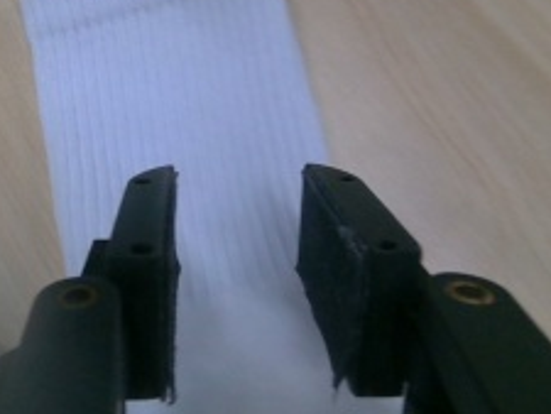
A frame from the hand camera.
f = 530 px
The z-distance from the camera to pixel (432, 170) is 14.1 centimetres.
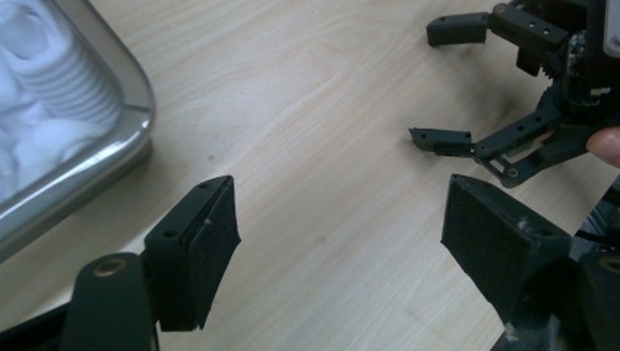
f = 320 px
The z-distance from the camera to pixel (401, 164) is 23.1 centimetres.
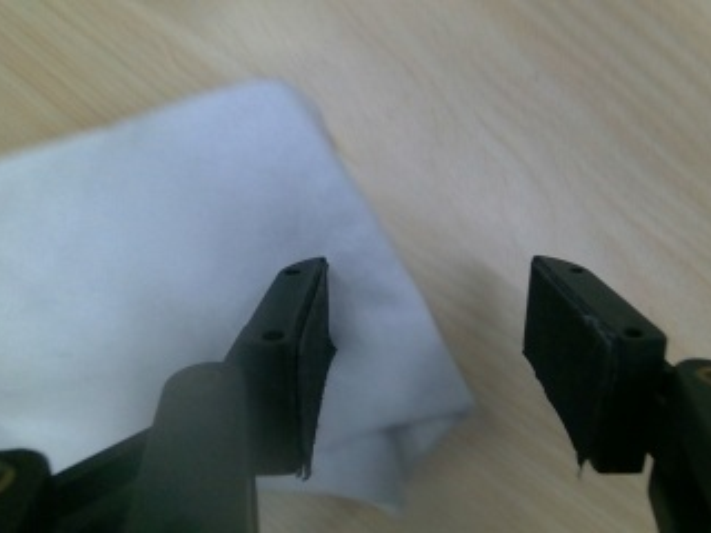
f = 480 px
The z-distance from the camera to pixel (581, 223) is 12.7 centimetres.
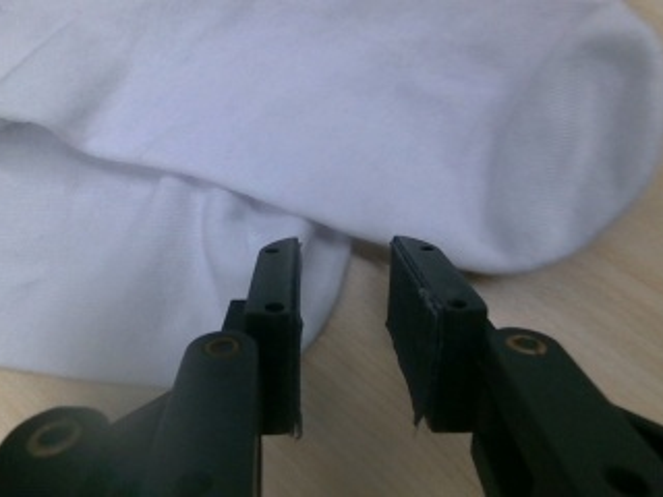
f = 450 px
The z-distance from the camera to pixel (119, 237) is 12.8 centimetres.
